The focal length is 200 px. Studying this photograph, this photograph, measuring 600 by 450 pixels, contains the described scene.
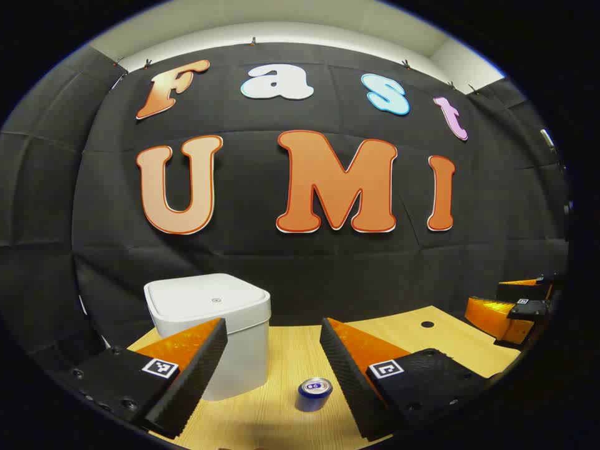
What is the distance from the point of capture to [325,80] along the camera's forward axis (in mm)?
503

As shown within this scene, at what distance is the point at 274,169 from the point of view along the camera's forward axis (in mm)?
515

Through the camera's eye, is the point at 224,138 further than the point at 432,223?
No

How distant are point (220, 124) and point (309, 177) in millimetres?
330

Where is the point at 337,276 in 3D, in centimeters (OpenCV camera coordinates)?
(11.9, 17.8, 58.4)

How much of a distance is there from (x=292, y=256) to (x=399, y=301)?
0.463m

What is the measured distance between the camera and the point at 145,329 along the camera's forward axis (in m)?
0.525

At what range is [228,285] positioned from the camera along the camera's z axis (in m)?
0.374

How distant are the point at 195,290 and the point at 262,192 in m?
0.332

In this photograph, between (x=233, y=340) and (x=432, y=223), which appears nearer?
(x=233, y=340)

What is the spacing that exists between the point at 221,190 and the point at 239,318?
39.2cm

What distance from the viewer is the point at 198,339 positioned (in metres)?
0.092

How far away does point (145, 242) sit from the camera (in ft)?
1.705

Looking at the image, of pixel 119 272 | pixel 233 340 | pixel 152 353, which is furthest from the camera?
pixel 119 272

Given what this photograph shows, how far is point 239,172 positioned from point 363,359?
1.759ft

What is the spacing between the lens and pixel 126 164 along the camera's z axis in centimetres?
48.6

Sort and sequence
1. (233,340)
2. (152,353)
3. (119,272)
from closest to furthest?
(152,353), (233,340), (119,272)

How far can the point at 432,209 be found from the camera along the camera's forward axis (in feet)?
1.826

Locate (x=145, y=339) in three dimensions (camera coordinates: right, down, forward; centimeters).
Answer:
(-49.3, 44.2, 39.7)

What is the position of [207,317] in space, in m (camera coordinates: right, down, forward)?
(-0.125, 0.149, 0.226)

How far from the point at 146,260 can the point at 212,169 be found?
0.423m

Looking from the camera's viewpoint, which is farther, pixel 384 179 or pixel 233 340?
pixel 384 179

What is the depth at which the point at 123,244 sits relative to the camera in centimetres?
48.7
